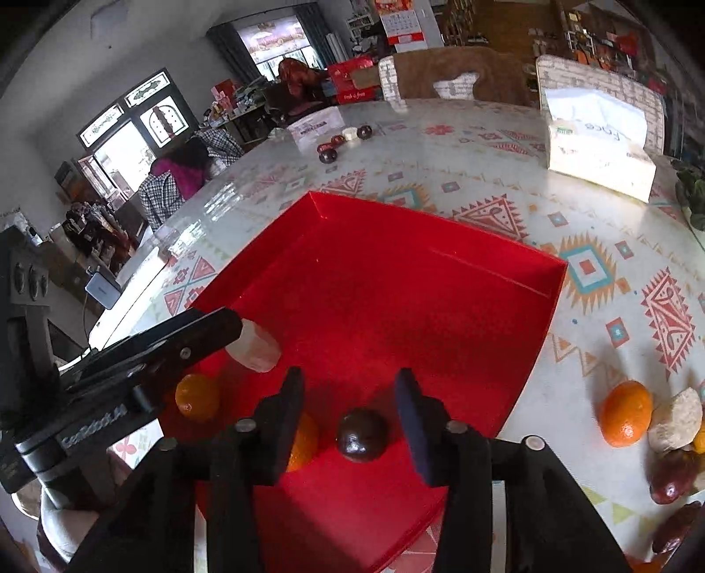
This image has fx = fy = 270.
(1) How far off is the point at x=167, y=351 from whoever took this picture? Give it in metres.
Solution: Its depth is about 0.097 meters.
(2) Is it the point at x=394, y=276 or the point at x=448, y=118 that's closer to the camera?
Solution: Should be the point at x=394, y=276.
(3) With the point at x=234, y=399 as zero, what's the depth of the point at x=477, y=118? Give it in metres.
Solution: My estimate is 0.166 meters.
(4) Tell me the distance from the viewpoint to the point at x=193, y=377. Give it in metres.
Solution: I'd say 0.164 meters.
